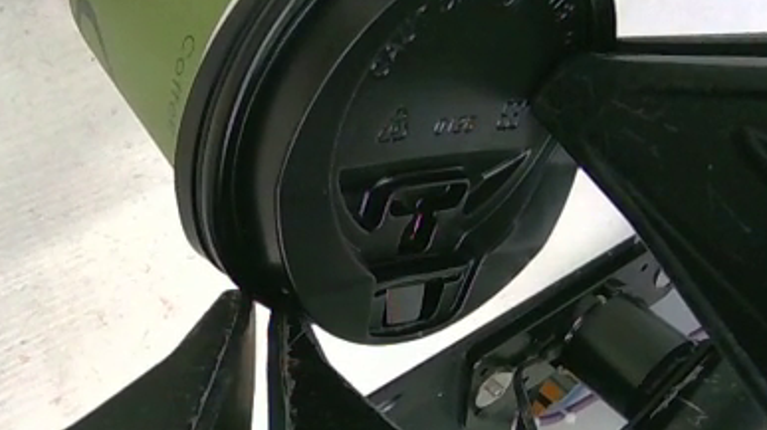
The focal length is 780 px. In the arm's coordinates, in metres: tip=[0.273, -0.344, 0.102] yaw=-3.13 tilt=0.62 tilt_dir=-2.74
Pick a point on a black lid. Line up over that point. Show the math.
Black lid: at (371, 177)
Spot straight below the gripper: (75, 95)
Offset right in the image ~ 0.015 m
Offset up in the image ~ 0.032 m, after correcting for the viewing angle (in raw pixels, the point is below the landing spot)
Image right, in the arm's axes = (cos(yaw), sin(yaw)) = (cos(-3.13), sin(-3.13)) = (-1.000, -0.012)
Image up, in the arm's axes = (-sin(yaw), cos(yaw)) = (0.012, -1.000)
Move = offset right * image right + offset up * image up = 0.015 * (-1.000, -0.012) + 0.032 * (0.012, -1.000) = (-0.015, -0.032) m
Goal = tip + move = (0.273, -0.344) + (-0.015, -0.032) = (0.258, -0.376) m
Distance to move = sqrt((-0.015)**2 + (-0.032)**2) = 0.035 m
Lined up before the move (within 0.02 m)? 0.035 >= 0.02, so no
